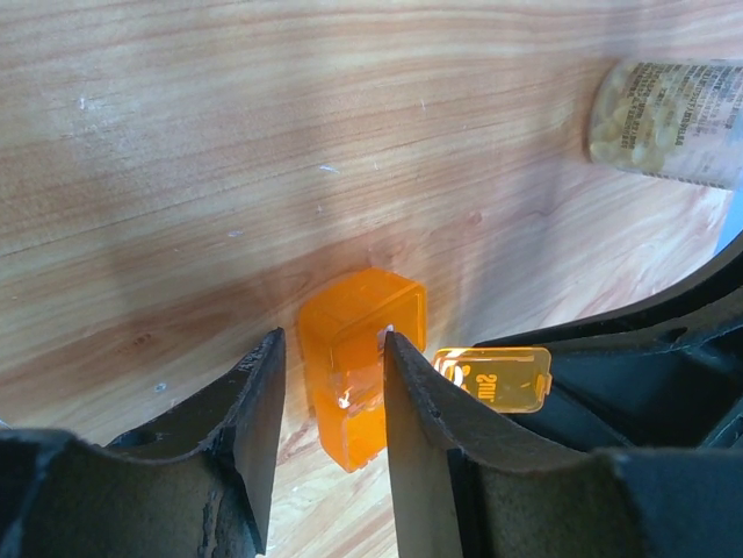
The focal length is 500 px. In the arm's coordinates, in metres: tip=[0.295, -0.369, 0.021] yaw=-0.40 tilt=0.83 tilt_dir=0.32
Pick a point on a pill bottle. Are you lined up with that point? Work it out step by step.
Pill bottle: pixel (672, 122)
Spot straight below the gripper: (332, 342)
Offset right in the picture ≈ 0.163 m
Offset up in the picture ≈ 0.060 m
Picture right, in the arm's axes = (cos(yaw), sin(yaw)) = (cos(-0.40), sin(-0.40)) = (0.921, -0.389)
Picture up, in the arm's axes = (-sin(yaw), cos(yaw)) = (0.389, 0.921)
Move = offset right × picture right + offset up × picture up = 0.163 × (0.921, -0.389) + 0.060 × (0.389, 0.921) = (0.173, -0.008) m
Goal = tip + move = (0.295, -0.369) + (0.173, -0.008) = (0.468, -0.377) m
Length of the move = √(0.173² + (-0.008)²) = 0.173 m
Lined up (within 0.02 m)? 0.173 ≥ 0.02, so no
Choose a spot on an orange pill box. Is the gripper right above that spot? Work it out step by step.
Orange pill box: pixel (365, 305)
Spot straight below the gripper: (332, 342)
Offset right in the picture ≈ 0.008 m
Offset up in the picture ≈ 0.012 m
Picture right, in the arm's axes = (cos(yaw), sin(yaw)) = (cos(-0.40), sin(-0.40)) = (0.921, -0.389)
Picture up, in the arm's axes = (-sin(yaw), cos(yaw)) = (0.389, 0.921)
Move = offset right × picture right + offset up × picture up = 0.008 × (0.921, -0.389) + 0.012 × (0.389, 0.921) = (0.012, 0.008) m
Goal = tip + move = (0.295, -0.369) + (0.012, 0.008) = (0.307, -0.361) m
Length of the move = √(0.012² + 0.008²) = 0.014 m
Lined up (within 0.02 m)? 0.014 < 0.02, so yes
